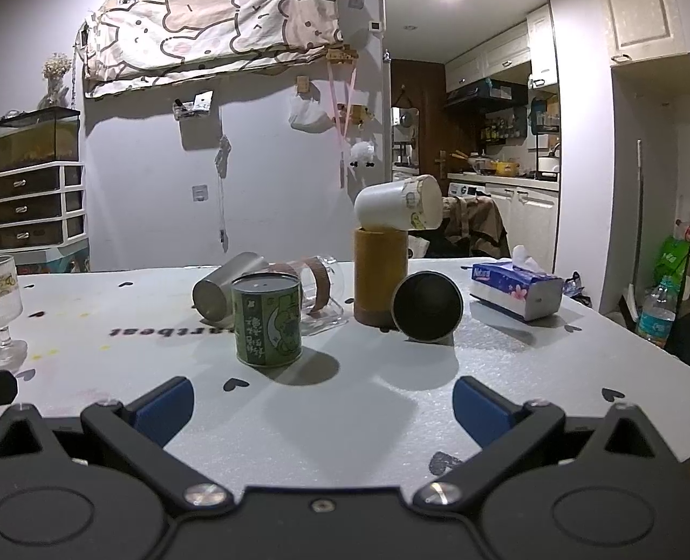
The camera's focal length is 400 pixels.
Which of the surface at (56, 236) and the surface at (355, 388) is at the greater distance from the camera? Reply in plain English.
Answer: The surface at (56, 236) is more distant.
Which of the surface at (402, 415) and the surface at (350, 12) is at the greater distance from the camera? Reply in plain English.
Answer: The surface at (350, 12) is more distant.
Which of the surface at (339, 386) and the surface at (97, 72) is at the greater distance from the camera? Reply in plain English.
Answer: The surface at (97, 72) is more distant.
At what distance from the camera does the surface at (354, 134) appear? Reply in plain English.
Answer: I'd say 1287 mm.
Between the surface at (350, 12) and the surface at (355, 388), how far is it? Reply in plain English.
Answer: I'd say 1311 mm.
